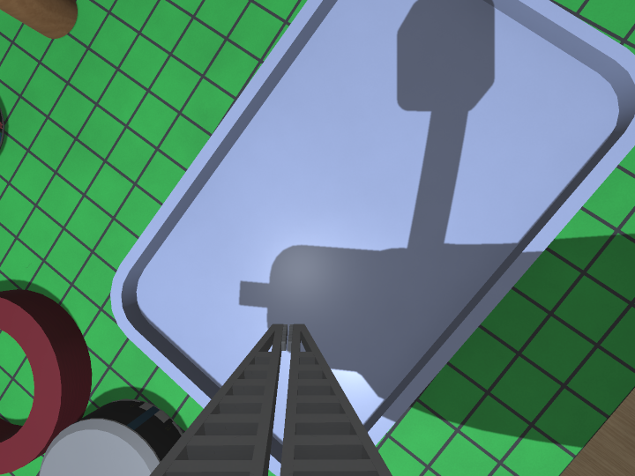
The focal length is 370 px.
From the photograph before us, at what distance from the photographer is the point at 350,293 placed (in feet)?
0.706

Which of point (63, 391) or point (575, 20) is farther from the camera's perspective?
point (63, 391)

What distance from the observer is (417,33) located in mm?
209

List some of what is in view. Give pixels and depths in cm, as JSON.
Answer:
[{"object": "tray", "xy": [377, 193], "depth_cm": 21.2}]

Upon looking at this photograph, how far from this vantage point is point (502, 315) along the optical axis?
0.204 metres

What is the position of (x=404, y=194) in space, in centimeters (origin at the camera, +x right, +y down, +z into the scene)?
(4.9, -2.5, 21.0)

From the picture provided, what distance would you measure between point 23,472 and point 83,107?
0.256m

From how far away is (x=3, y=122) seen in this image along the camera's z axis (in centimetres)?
25.6

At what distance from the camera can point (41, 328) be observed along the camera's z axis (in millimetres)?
228

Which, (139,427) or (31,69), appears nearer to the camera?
(139,427)

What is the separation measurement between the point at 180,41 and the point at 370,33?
0.399 ft

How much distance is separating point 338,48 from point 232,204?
112 mm

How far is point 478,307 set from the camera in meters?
0.189

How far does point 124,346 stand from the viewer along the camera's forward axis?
244 mm

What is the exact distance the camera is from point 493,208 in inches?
7.93

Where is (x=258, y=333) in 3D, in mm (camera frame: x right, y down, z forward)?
(-36, 58, 225)

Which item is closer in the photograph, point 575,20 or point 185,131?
point 575,20

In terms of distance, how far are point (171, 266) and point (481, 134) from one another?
0.201m
